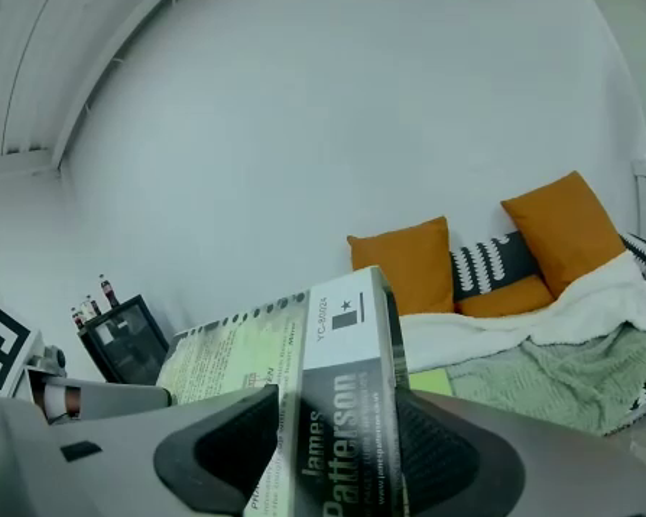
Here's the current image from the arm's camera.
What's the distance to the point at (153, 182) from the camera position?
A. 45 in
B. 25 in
A
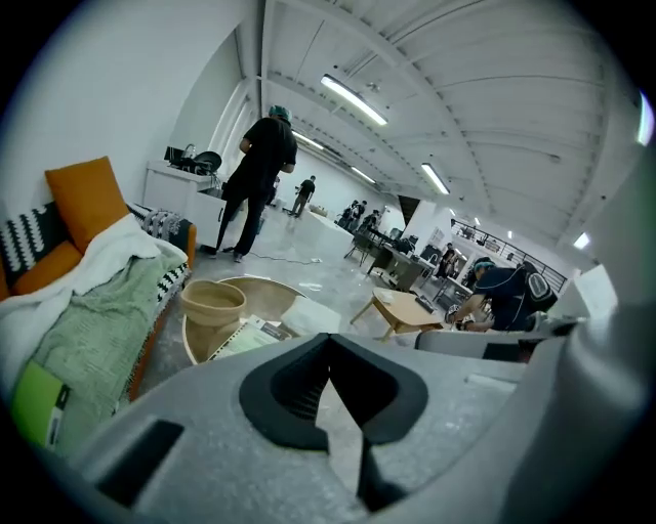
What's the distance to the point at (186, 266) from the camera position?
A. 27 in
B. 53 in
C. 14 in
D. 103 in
A
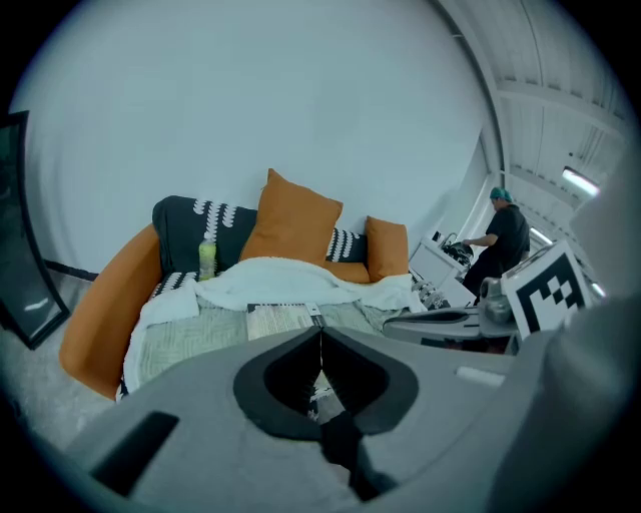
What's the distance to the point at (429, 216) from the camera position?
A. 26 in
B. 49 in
B
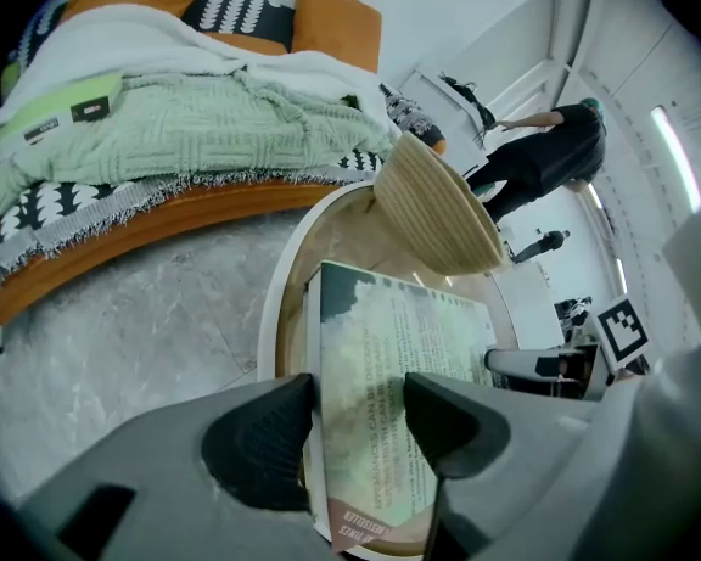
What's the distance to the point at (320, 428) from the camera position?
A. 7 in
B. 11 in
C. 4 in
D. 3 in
D
